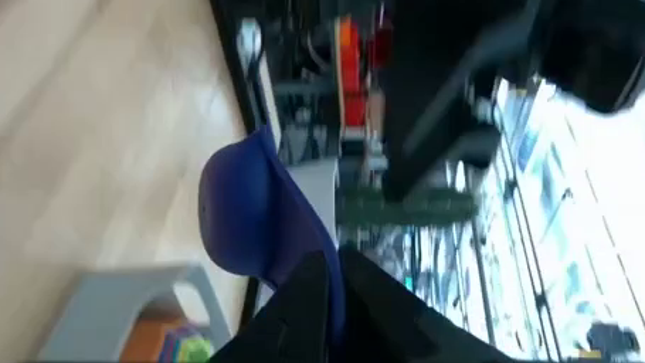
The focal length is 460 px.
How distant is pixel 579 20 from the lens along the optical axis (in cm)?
22.6

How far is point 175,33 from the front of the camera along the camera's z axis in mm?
438

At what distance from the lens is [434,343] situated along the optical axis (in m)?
0.06

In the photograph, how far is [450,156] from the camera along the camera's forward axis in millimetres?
241

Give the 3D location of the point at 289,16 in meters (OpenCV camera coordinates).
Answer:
(-0.039, -0.194, 0.540)

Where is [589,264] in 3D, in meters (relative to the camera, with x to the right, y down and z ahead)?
(2.124, 0.667, 3.850)

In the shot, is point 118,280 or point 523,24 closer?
point 523,24

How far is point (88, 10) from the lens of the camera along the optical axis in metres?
0.30

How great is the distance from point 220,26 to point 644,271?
154.87 inches

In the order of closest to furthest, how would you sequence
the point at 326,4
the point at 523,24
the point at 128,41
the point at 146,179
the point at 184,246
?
the point at 523,24
the point at 128,41
the point at 146,179
the point at 184,246
the point at 326,4

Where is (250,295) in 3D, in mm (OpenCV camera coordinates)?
(-113, 177, 702)

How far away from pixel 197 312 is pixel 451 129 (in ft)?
0.78

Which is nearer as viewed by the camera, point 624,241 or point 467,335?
point 467,335

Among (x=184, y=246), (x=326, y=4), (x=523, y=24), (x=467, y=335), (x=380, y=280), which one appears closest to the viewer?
(x=467, y=335)

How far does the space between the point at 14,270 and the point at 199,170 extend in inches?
10.80

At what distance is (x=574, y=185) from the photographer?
4103 mm

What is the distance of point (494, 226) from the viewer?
4.44m

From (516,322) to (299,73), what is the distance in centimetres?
283.6

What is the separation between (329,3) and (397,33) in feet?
1.12

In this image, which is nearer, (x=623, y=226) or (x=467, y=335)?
(x=467, y=335)

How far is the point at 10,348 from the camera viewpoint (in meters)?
0.23

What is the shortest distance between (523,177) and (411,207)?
4.20 metres

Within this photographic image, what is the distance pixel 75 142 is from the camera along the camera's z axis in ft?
0.95
